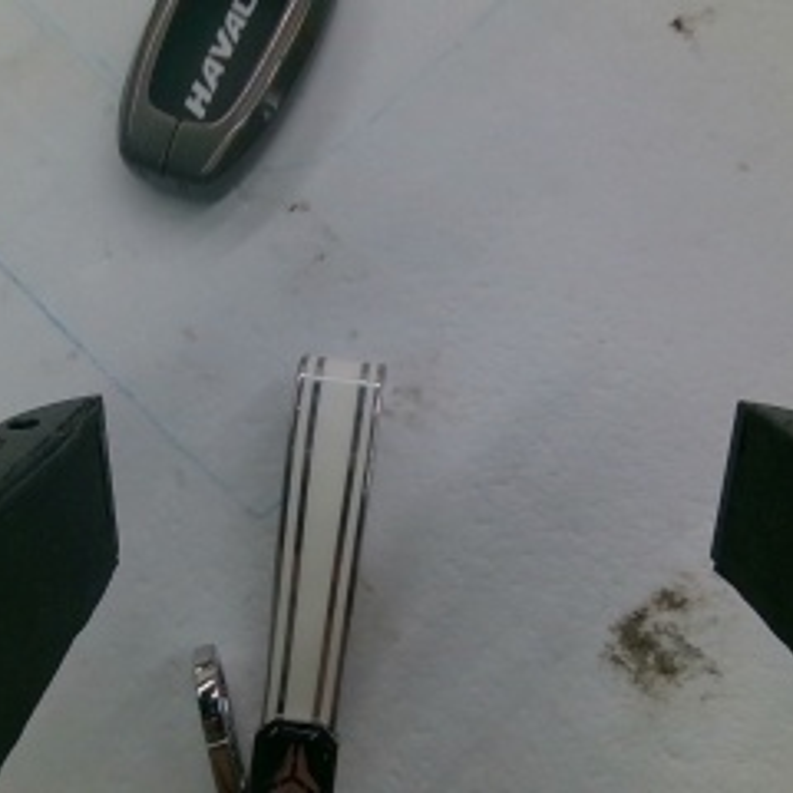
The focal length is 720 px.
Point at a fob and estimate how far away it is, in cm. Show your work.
Location: (223, 47)
Edge pixels: (141, 49), (279, 105)
Apparent size = sqrt((279 - 141)^2 + (105 - 49)^2) = 149 px
Real size ≈ 3.5 cm
Distance from the camera = focal length * real size / apparent size = 720 * 3.5 / 149 = 16.9 cm
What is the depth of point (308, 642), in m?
0.140
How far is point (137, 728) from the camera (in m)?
0.147
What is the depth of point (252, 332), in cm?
16.9
